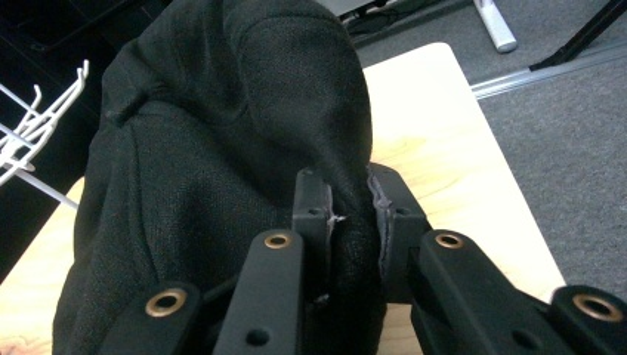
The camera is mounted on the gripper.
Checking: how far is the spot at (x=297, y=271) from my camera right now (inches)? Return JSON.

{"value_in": 2.5}

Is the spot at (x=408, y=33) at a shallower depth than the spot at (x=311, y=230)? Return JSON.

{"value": false}

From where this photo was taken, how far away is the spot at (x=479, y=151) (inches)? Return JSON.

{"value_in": 12.4}

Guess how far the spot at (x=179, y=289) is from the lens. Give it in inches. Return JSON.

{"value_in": 2.4}

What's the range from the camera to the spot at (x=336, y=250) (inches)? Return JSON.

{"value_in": 3.4}

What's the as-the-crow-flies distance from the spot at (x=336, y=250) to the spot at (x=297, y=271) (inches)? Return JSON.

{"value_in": 0.9}

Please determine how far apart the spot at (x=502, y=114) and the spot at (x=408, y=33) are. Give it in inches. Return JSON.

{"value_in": 34.0}

